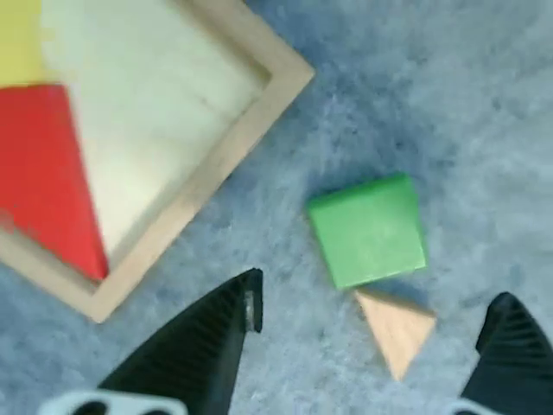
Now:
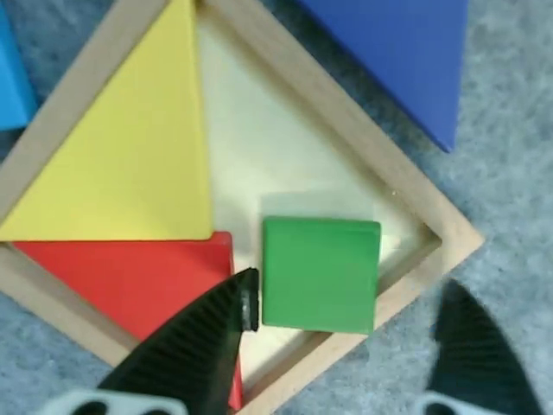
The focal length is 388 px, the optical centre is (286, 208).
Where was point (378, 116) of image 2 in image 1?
out of view
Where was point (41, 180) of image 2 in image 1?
out of view
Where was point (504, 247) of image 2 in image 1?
[349, 90]
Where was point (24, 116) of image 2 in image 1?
out of view
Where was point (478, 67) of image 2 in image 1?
out of view
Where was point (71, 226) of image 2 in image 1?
out of view
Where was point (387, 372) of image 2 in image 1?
[255, 239]
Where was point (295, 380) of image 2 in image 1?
[153, 244]
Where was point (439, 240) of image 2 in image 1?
[271, 77]
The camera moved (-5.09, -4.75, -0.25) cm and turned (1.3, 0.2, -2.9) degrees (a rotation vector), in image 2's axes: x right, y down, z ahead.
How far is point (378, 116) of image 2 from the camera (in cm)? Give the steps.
Same point in image 1: out of view, so can't triangulate
Depth by eye ≈ 11.7 cm
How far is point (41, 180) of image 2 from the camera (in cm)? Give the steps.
Same point in image 1: out of view, so can't triangulate
Depth by eye ≈ 11.3 cm
